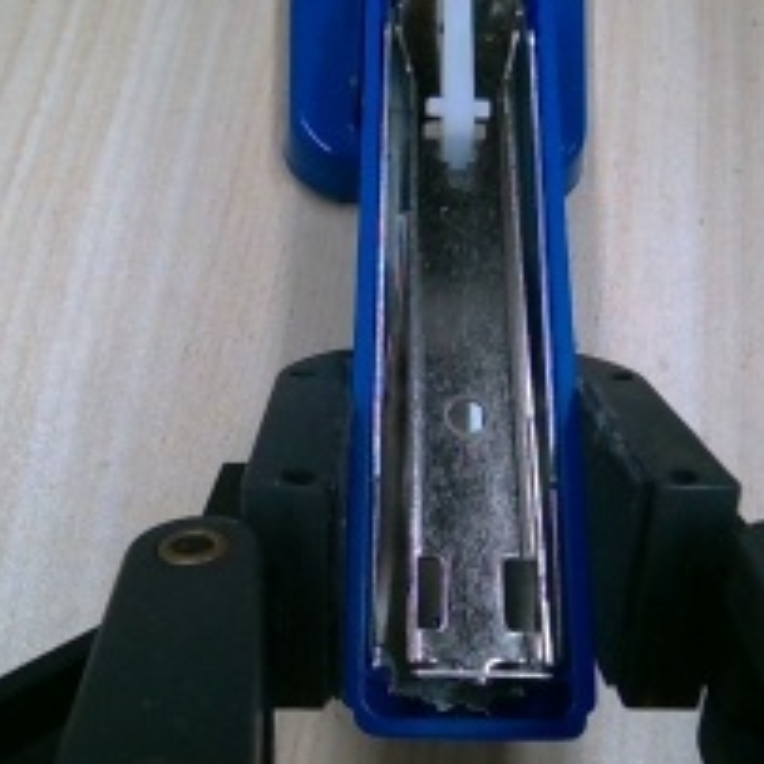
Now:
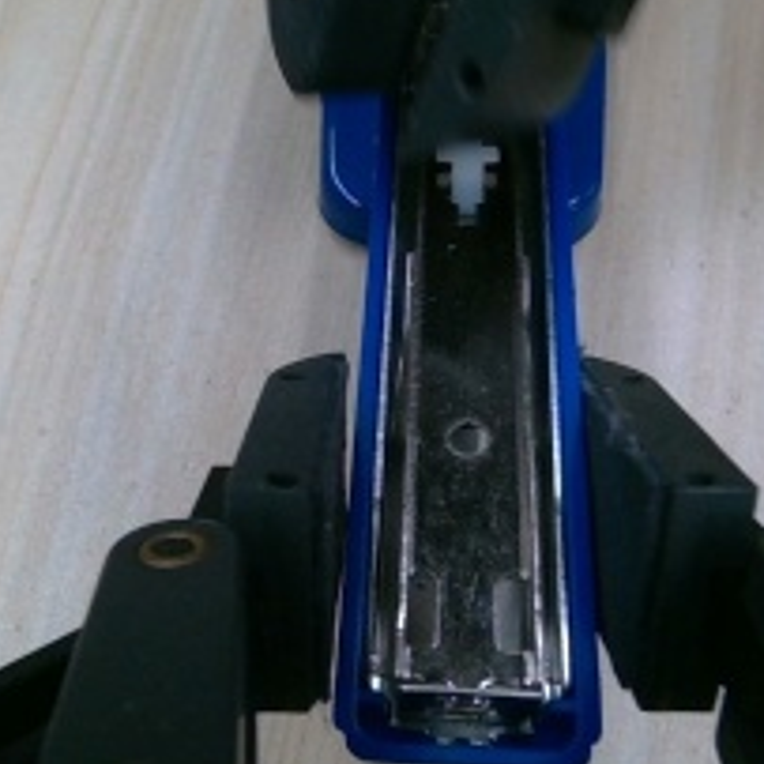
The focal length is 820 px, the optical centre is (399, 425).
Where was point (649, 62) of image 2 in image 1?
[630, 21]
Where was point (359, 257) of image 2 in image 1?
[345, 217]
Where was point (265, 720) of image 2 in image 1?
[281, 717]
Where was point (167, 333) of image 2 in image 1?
[137, 298]
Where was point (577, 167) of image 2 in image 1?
[576, 118]
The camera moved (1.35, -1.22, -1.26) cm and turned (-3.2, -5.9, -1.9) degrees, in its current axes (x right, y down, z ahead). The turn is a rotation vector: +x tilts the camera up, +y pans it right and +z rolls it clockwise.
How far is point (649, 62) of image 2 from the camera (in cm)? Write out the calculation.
Same point in image 1: (630, 21)
Lens distortion: small
With the camera's turn undone = (630, 21) rotated by (3.2, 5.9, 1.9) degrees = (748, -44)
Parallax in y = -44 - 62 = -106 px
Pixels from centre = -44 - 425 = -469 px
Depth = (focal length * move down - pixels from centre * move ahead) / parallax = (820 * (-1.22) - (-469) * (-1.26)) / (-106) = (-1000.4 - 590.94) / (-106) = -1591.34 / (-106) = 15.0 cm
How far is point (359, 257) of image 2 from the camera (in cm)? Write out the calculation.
Same point in image 1: (345, 217)
Lens distortion: small
With the camera's turn undone = (345, 217) rotated by (3.2, 5.9, 1.9) degrees = (437, 167)
Parallax in y = 167 - 257 = -90 px
Pixels from centre = 167 - 425 = -258 px
Depth = (focal length * move down - pixels from centre * move ahead) / parallax = (820 * (-1.22) - (-258) * (-1.26)) / (-90) = (-1000.4 - 325.08) / (-90) = -1325.48 / (-90) = 14.7 cm
